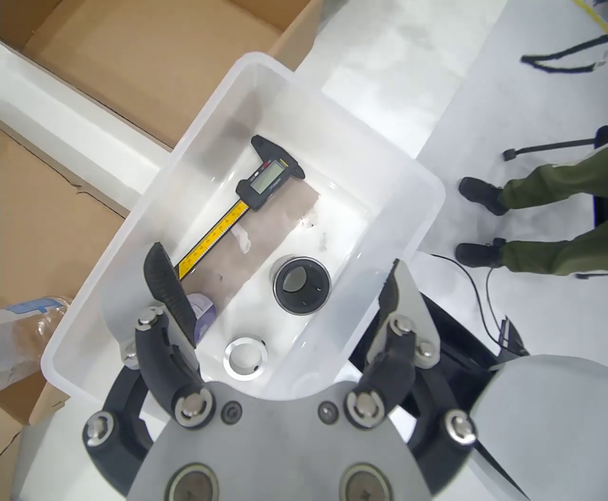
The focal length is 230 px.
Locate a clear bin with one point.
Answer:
(332,105)

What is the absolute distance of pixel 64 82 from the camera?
24.3cm

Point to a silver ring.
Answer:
[246,355]

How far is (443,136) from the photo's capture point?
3.500 ft

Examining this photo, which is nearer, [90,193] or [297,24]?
[297,24]

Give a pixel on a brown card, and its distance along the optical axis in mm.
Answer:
(285, 213), 265 mm

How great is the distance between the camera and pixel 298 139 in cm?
25.0

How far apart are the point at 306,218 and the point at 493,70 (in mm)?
1654

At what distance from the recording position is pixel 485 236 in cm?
107.4

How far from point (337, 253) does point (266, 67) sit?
0.192m

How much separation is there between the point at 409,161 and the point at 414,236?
61 mm

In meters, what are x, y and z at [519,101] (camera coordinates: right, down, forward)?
(1.253, -0.818, 1.102)

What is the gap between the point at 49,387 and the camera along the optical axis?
182 mm

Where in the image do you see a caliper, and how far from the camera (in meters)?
(259, 182), 0.247 meters

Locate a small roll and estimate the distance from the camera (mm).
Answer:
(203,308), 223 mm

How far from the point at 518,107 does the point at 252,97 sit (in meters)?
1.682

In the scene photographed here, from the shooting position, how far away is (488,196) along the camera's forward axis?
1004 millimetres

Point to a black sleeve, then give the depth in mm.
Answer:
(299, 284), 214 mm

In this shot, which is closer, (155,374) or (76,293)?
(155,374)

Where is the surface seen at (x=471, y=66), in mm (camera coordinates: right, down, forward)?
(261, -263, 293)

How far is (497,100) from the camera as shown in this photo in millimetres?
1091

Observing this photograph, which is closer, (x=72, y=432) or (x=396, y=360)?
(x=396, y=360)

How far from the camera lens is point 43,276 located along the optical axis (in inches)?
9.43
